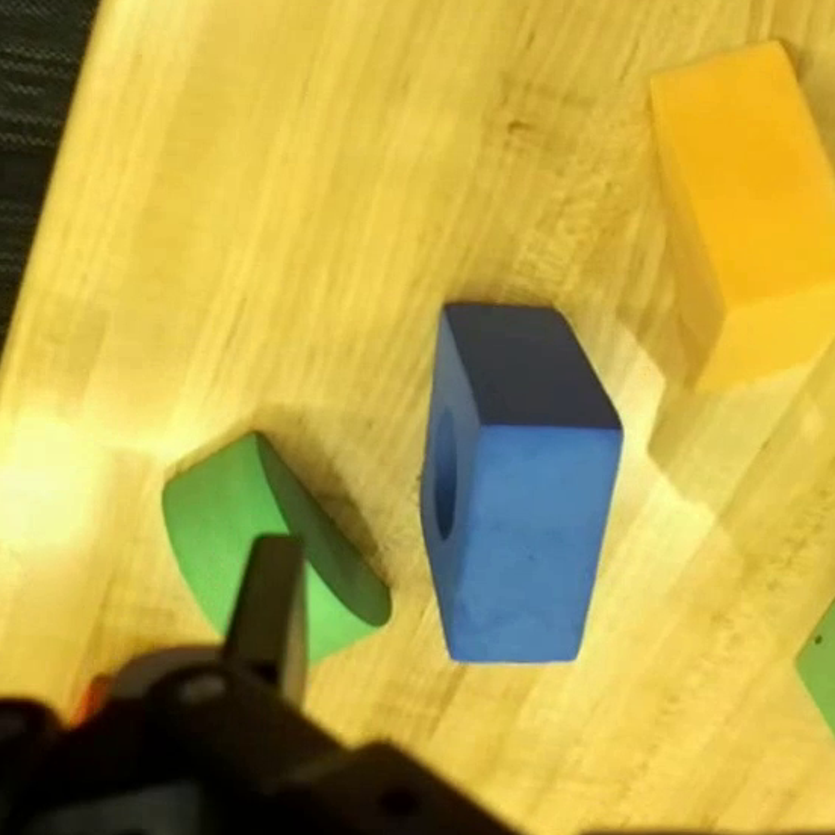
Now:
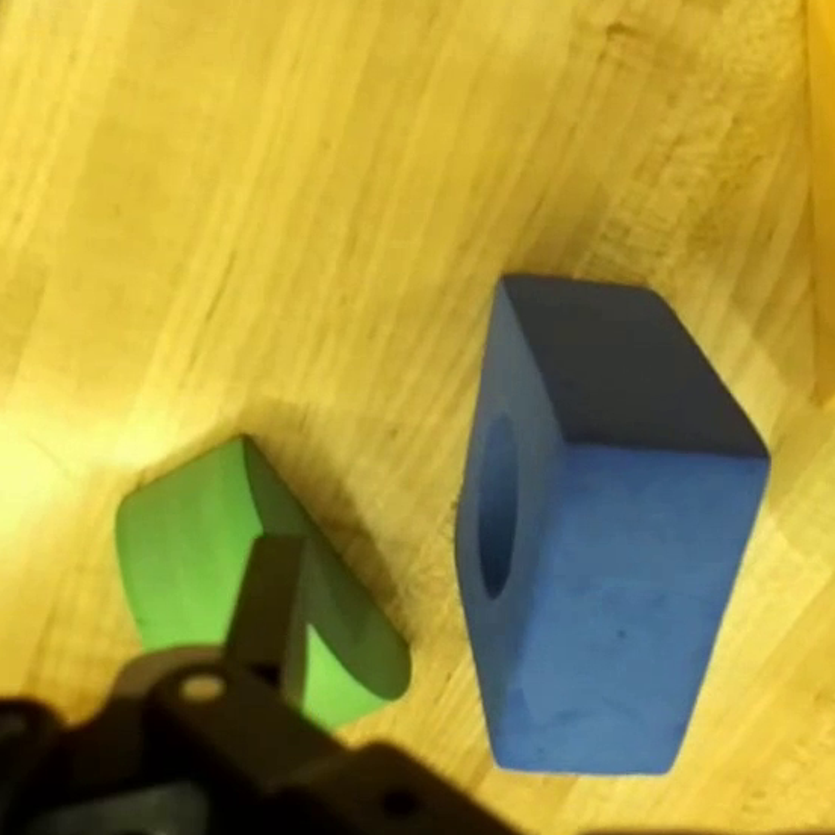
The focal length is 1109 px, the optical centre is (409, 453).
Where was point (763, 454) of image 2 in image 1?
[618, 426]
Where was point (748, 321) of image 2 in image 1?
[630, 329]
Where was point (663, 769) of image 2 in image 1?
[570, 657]
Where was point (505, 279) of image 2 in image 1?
[446, 306]
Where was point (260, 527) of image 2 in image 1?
[272, 503]
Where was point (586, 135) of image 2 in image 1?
[499, 200]
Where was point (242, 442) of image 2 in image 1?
[255, 436]
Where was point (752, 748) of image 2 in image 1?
[666, 661]
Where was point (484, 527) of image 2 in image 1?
[438, 492]
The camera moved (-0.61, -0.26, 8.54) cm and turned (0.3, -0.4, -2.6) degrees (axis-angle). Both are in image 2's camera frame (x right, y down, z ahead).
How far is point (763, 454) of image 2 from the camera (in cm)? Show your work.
Same point in image 1: (618, 426)
Lens distortion: small
Without the rotation = (618, 426) rotated by (-0.3, 0.4, 2.6) degrees = (627, 441)
Shift in x = 627 − 763 = -136 px
Pixels from centre = 627 − 409 = 218 px
Depth = (focal length × move right − pixels from centre × move ahead) ÷ shift = (1109 × (-0.61) − 218 × 8.54) ÷ (-136) = (-676.49 − 1861.72) ÷ (-136) = -2538.21 ÷ (-136) = 18.7 cm
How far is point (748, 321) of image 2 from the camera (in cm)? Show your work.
Same point in image 1: (630, 329)
Lens distortion: small
Without the rotation = (630, 329) rotated by (-0.3, 0.4, 2.6) degrees = (643, 345)
Shift in x = 643 − 748 = -105 px
Pixels from centre = 643 − 409 = 234 px
Depth = (focal length × move right − pixels from centre × move ahead) ÷ shift = (1109 × (-0.61) − 234 × 8.54) ÷ (-105) = (-676.49 − 1998.36) ÷ (-105) = -2674.85 ÷ (-105) = 25.5 cm
